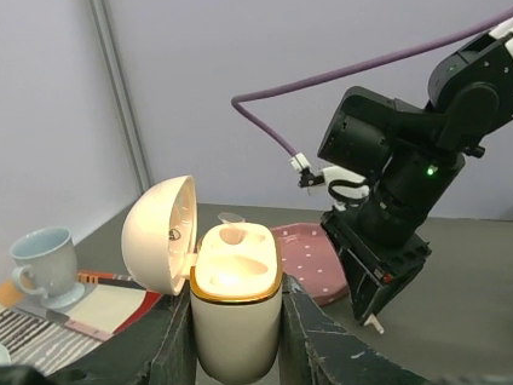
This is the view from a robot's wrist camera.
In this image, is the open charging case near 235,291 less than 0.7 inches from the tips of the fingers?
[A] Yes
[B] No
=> [B] No
